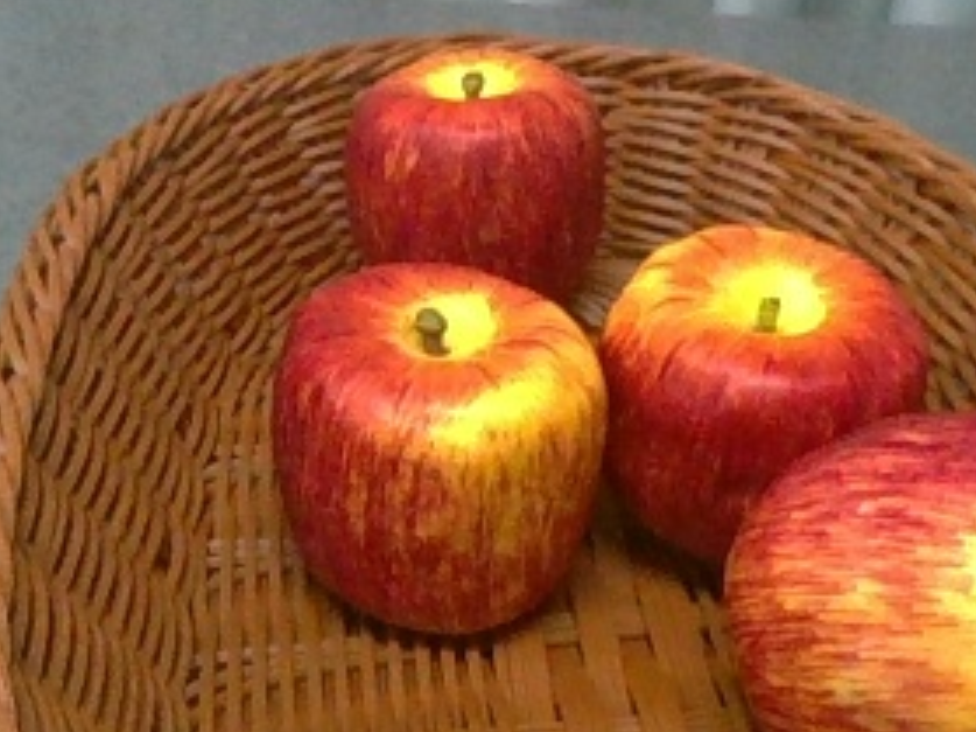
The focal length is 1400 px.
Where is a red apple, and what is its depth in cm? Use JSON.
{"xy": [435, 422], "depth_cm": 25.9}
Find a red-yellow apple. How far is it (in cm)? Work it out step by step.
Location: (753, 337)
Endpoints: (609, 467), (868, 264)
Size in the image = √((868 − 609)² + (467 − 264)²) = 329 px
True size ≈ 6.8 cm
Depth = focal length × true size / size in the image = 1400 × 6.8 / 329 = 28.9 cm
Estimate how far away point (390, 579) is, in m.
0.27
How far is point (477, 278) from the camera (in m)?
0.30
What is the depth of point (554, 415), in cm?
26.5
